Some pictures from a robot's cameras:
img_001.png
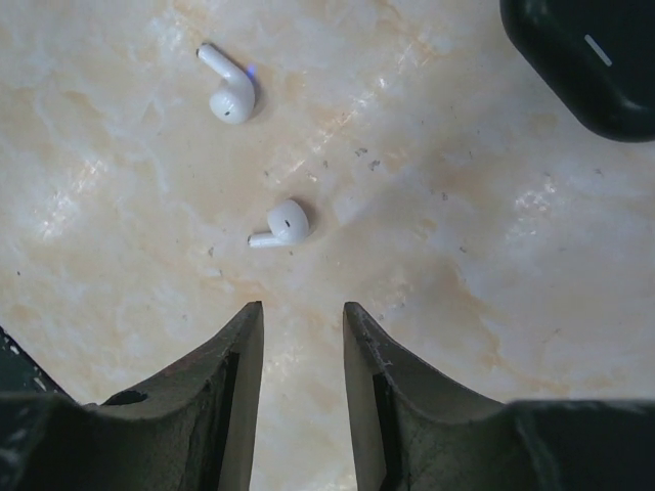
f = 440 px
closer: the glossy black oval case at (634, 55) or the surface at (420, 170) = glossy black oval case at (634, 55)
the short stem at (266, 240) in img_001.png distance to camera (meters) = 0.190
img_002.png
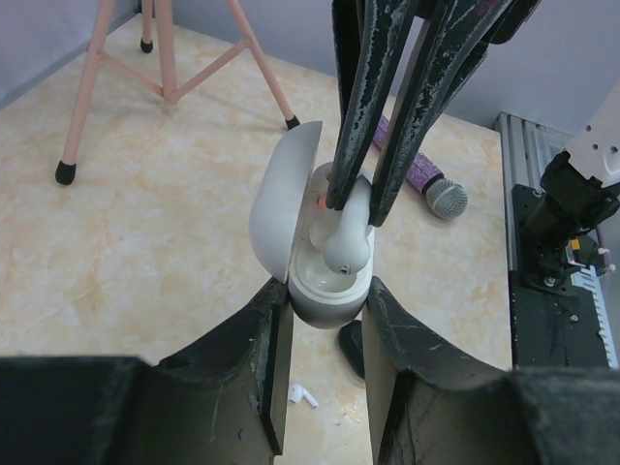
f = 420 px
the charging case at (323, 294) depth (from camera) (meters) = 0.114
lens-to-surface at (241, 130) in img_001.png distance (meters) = 0.177
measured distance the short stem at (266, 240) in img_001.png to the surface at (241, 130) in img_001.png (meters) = 0.047
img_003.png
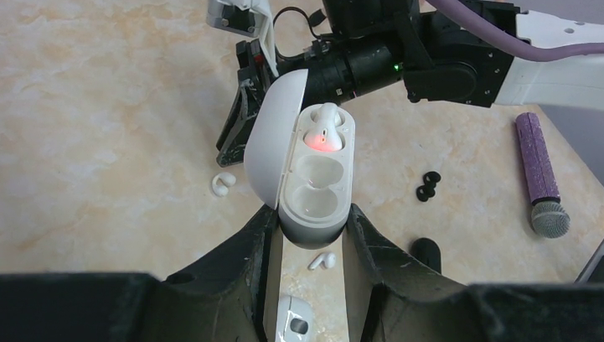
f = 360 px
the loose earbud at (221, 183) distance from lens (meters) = 0.402
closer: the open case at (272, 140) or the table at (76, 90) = open case
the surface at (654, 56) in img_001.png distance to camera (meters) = 0.111
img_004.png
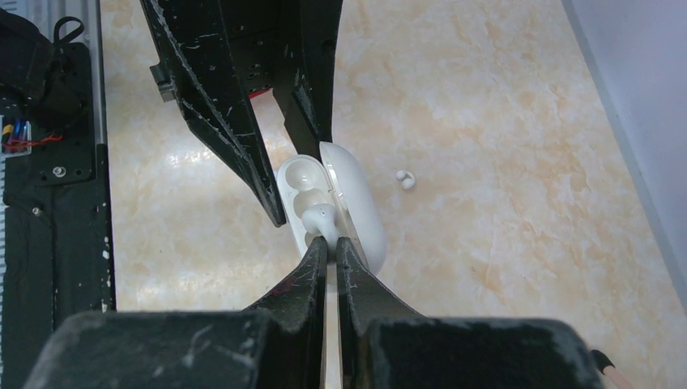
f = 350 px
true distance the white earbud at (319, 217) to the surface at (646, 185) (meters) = 0.562
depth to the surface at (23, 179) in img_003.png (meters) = 0.335
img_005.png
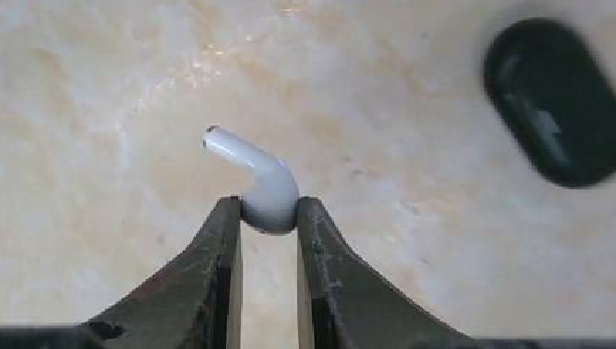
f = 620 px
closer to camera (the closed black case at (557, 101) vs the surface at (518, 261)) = closed black case at (557, 101)
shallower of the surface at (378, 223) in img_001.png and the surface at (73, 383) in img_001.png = surface at (378, 223) in img_001.png
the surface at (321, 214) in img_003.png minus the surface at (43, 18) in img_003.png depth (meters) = -0.292
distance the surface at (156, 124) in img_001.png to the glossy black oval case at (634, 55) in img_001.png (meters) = 0.168
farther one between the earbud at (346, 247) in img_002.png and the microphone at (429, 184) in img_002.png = microphone
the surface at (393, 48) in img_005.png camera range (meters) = 0.237
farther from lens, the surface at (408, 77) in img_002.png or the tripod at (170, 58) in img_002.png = tripod at (170, 58) in img_002.png
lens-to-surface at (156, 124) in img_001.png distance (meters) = 0.188
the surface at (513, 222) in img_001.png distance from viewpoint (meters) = 0.161
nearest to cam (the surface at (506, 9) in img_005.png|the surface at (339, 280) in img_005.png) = surface at (339, 280) in img_005.png
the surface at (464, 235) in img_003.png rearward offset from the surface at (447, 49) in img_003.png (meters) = 0.235
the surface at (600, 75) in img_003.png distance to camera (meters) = 0.253
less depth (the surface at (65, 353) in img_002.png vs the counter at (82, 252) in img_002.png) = surface at (65, 353) in img_002.png
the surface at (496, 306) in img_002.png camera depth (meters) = 0.504
